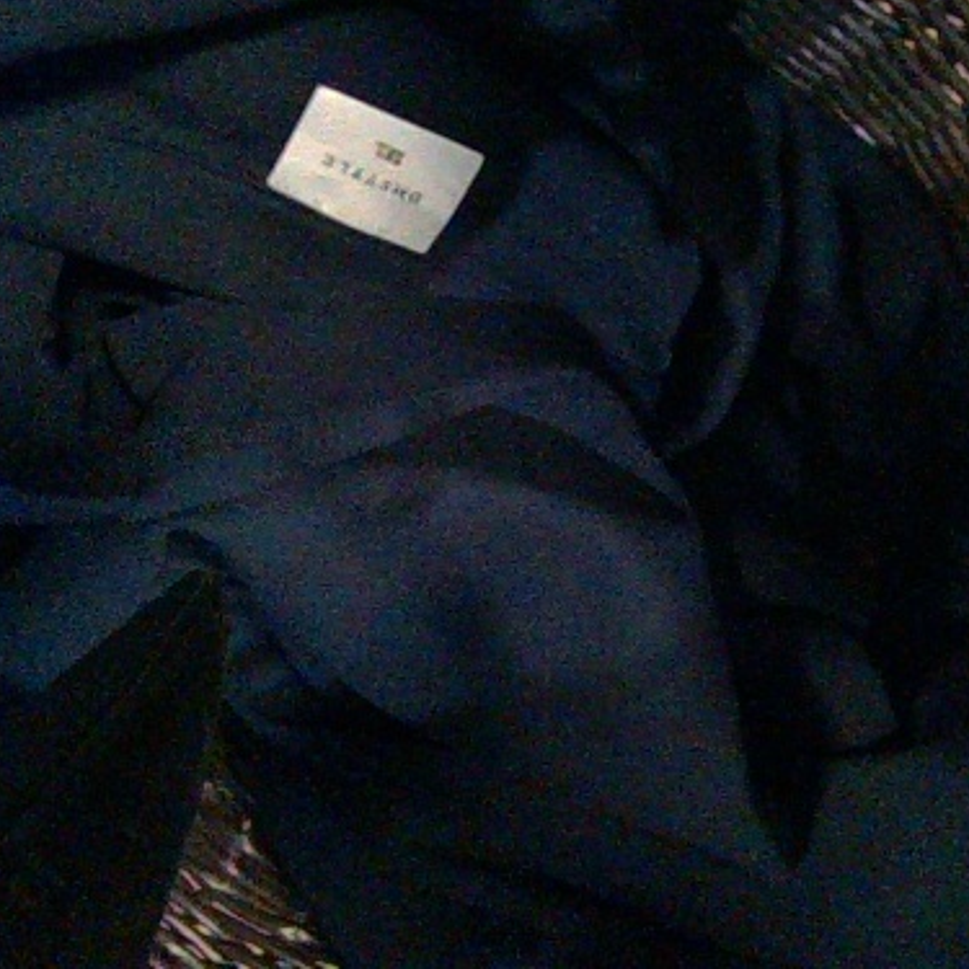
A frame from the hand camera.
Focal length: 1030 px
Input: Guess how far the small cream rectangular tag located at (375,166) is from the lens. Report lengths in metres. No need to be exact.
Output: around 0.21m
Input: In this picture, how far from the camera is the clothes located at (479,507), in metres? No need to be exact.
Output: around 0.20m
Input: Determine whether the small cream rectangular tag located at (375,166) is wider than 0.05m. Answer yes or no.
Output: no
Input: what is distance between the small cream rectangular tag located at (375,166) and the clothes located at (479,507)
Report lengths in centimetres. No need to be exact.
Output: around 7cm
